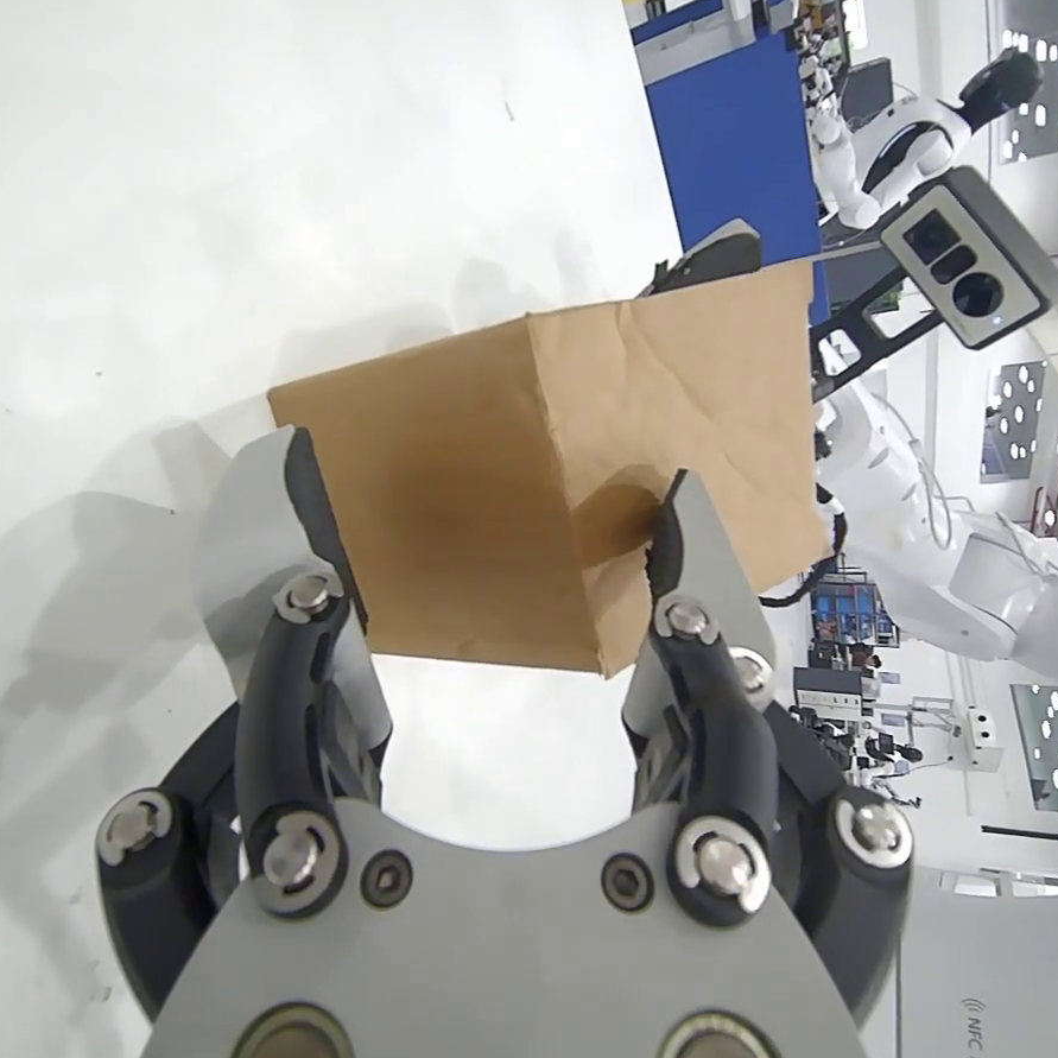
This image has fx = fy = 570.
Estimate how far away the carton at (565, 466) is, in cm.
11.4
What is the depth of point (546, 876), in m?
0.059
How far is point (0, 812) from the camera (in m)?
0.096
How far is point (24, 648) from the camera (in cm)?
10.2
